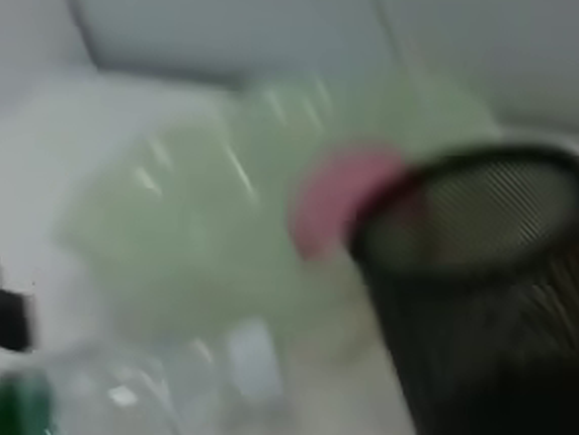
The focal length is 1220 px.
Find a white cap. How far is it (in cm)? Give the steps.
Pixel: (254, 357)
Endpoints: (247, 320), (261, 408)
Size in pixels = √((261 - 247)² + (408 - 320)²) = 89 px
Real size ≈ 3.4 cm
Depth = focal length × real size / size in pixels = 1220 × 3.4 / 89 = 46.6 cm
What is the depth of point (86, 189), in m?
0.64
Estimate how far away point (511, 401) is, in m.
0.38
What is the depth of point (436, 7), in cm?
67.7
